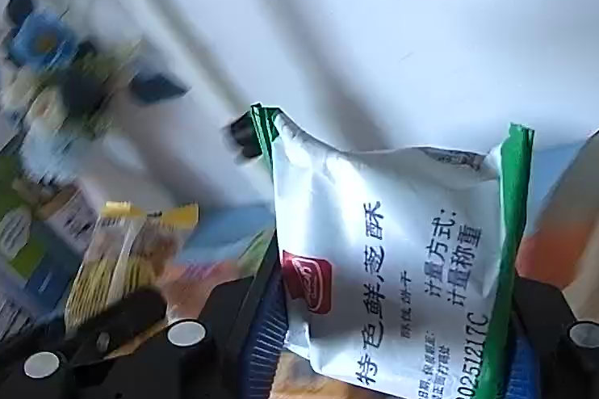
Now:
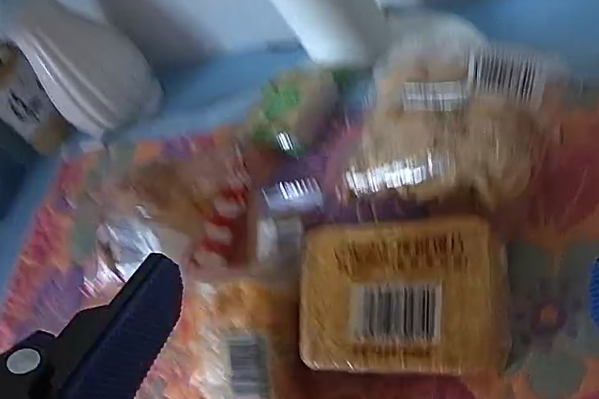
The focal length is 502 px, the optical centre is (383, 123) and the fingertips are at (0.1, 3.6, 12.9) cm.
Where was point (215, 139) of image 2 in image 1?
[221, 268]
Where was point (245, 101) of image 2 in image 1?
[242, 245]
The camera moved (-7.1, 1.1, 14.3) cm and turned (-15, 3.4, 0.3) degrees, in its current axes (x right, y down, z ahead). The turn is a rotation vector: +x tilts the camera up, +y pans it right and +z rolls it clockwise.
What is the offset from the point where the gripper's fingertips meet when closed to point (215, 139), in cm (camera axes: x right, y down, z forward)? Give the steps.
In image 1: (221, 268)
Lens distortion: too large to triangulate
Depth by eye ≈ 31.8 cm
Right of the camera ≈ -11.0 cm
Down from the camera ≈ 1.0 cm
From the fingertips = (right, down, depth) - fingertips = (-11.0, 1.0, 31.8) - (0.1, 3.6, 12.9) = (-11.1, -2.6, 18.9) cm
Would closing now pinch that exact spot? no
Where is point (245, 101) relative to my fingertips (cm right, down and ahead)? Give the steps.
In image 1: (242, 245)
Lens distortion: too large to triangulate
Depth by eye ≈ 32.4 cm
Right of the camera ≈ -9.1 cm
Down from the camera ≈ -1.5 cm
From the fingertips = (right, down, depth) - fingertips = (-9.1, -1.5, 32.4) - (0.1, 3.6, 12.9) = (-9.2, -5.1, 19.5) cm
Would closing now pinch that exact spot? no
